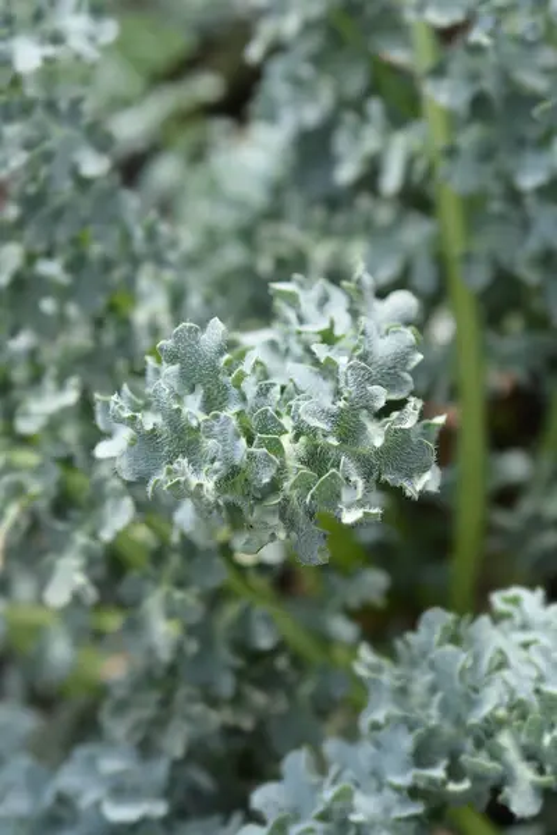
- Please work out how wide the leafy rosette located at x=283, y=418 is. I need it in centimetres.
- 4.3cm
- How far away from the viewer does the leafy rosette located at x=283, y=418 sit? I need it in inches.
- 10.5in
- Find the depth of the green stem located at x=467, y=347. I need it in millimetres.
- 370mm
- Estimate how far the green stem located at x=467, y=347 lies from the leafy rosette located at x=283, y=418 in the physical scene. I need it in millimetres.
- 110mm
